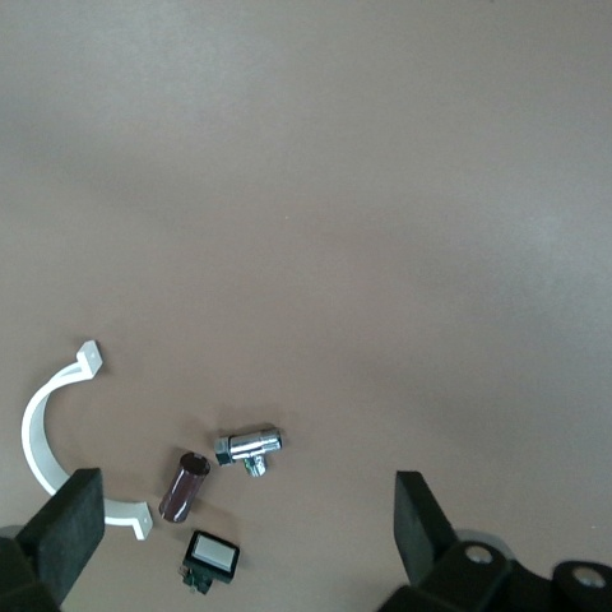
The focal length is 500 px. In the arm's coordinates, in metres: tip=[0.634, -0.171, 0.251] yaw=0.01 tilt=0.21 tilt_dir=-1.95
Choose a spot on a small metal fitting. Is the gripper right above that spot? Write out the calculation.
Small metal fitting: at (247, 446)
Where the gripper would land: (291, 299)
Error right in the image ≈ -0.039 m
Error up in the image ≈ -0.131 m
Image right, in the arm's axes = (cos(yaw), sin(yaw)) = (cos(0.01), sin(0.01)) = (1.000, 0.010)
Image up, in the arm's axes = (-sin(yaw), cos(yaw)) = (-0.010, 1.000)
Move = error right × image right + error up × image up = -0.039 × (1.000, 0.010) + (-0.131) × (-0.010, 1.000) = (-0.038, -0.131) m
Target = tip + move = (0.634, -0.171) + (-0.038, -0.131) = (0.596, -0.302) m
Length of the move = √((-0.038)² + (-0.131)²) = 0.136 m
Lined up (within 0.02 m)? 0.136 ≥ 0.02, so no
